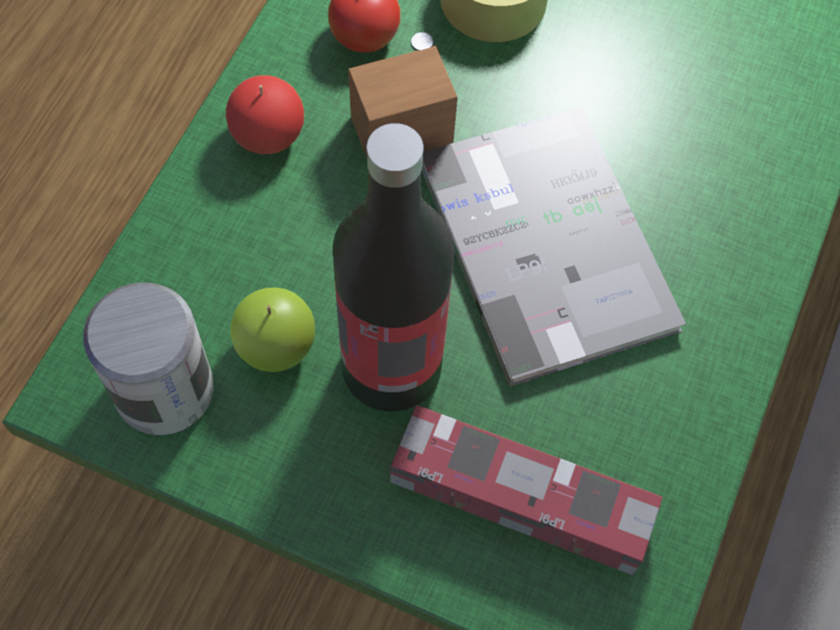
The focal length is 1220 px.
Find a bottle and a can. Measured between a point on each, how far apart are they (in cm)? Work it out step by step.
Bottle: pixel (393, 279), depth ≈ 72.9 cm
Can: pixel (150, 358), depth ≈ 80.4 cm
Difference across the image ≈ 17.0 cm
Depth difference = 80.4 − 72.9 = 7.5 cm
Straight-line distance = √(difference across the image² + depth difference²) = √(17.0² + 7.5²) = 18.6 cm
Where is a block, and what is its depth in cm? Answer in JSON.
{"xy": [404, 97], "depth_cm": 95.1}
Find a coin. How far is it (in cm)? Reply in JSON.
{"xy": [422, 41], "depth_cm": 105.3}
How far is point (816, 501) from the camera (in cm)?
132.7
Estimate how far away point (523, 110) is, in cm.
102.8
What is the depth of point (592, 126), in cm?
102.3
